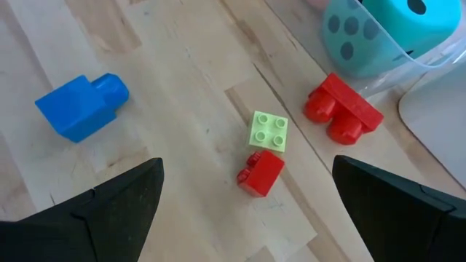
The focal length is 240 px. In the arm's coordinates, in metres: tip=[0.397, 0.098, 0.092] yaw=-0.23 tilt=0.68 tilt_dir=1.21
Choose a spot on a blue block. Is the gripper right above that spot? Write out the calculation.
Blue block: pixel (78, 108)
Spot straight below the gripper: (232, 187)
Offset right in the picture ≈ -0.118 m
Offset up in the picture ≈ 0.052 m
Picture right, in the arm's axes = (cos(yaw), sin(yaw)) = (cos(-0.23), sin(-0.23)) = (0.974, -0.228)
Picture up, in the arm's axes = (-sin(yaw), cos(yaw)) = (0.228, 0.974)
Move = offset right × picture right + offset up × picture up = -0.118 × (0.974, -0.228) + 0.052 × (0.228, 0.974) = (-0.103, 0.078) m
Target = tip + move = (0.397, 0.098) + (-0.103, 0.078) = (0.294, 0.176) m
Distance to move = √((-0.103)² + 0.078²) = 0.129 m
Lined up (within 0.02 m)? 0.129 ≥ 0.02, so no
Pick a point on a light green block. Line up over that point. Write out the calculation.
Light green block: pixel (269, 124)
Spot straight below the gripper: (232, 187)
Offset right in the picture ≈ 0.031 m
Offset up in the picture ≈ 0.051 m
Picture right, in the arm's axes = (cos(yaw), sin(yaw)) = (cos(-0.23), sin(-0.23)) = (0.974, -0.228)
Picture up, in the arm's axes = (-sin(yaw), cos(yaw)) = (0.228, 0.974)
Move = offset right × picture right + offset up × picture up = 0.031 × (0.974, -0.228) + 0.051 × (0.228, 0.974) = (0.042, 0.043) m
Target = tip + move = (0.397, 0.098) + (0.042, 0.043) = (0.439, 0.141) m
Distance to move = √(0.042² + 0.043²) = 0.060 m
Already lined up (within 0.02 m)? 0.060 ≥ 0.02, so no
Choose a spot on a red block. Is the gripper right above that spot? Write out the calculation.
Red block: pixel (336, 102)
Spot straight below the gripper: (232, 187)
Offset right in the picture ≈ 0.094 m
Offset up in the picture ≈ 0.074 m
Picture right, in the arm's axes = (cos(yaw), sin(yaw)) = (cos(-0.23), sin(-0.23)) = (0.974, -0.228)
Picture up, in the arm's axes = (-sin(yaw), cos(yaw)) = (0.228, 0.974)
Move = offset right × picture right + offset up × picture up = 0.094 × (0.974, -0.228) + 0.074 × (0.228, 0.974) = (0.108, 0.051) m
Target = tip + move = (0.397, 0.098) + (0.108, 0.051) = (0.505, 0.149) m
Distance to move = √(0.108² + 0.051²) = 0.119 m
Lined up (within 0.02 m)? 0.119 ≥ 0.02, so no
